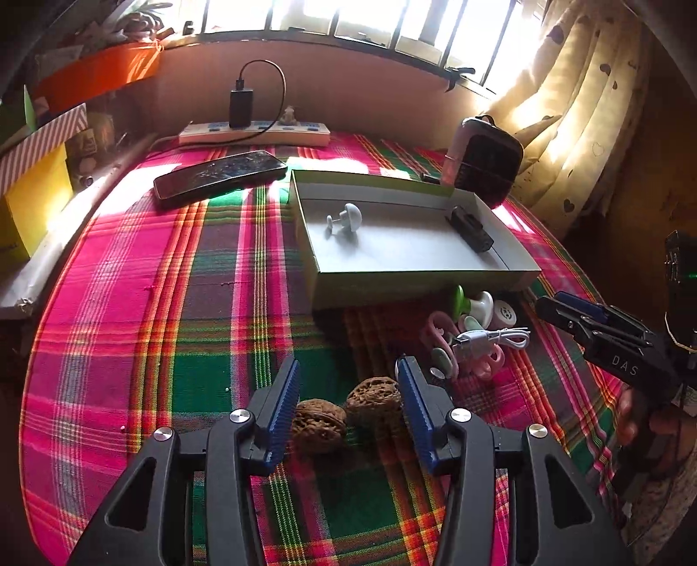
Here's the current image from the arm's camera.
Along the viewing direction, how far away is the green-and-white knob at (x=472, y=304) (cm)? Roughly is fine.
It's roughly 18 cm from the lens.
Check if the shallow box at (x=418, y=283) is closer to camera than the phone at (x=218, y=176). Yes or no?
Yes
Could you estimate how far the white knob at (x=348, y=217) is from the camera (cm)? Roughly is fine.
Its depth is about 23 cm.
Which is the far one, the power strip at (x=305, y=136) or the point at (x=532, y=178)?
The point at (x=532, y=178) is more distant.
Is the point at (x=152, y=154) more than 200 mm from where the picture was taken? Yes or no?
Yes
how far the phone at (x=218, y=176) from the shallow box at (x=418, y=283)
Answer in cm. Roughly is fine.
Just about 24 cm.
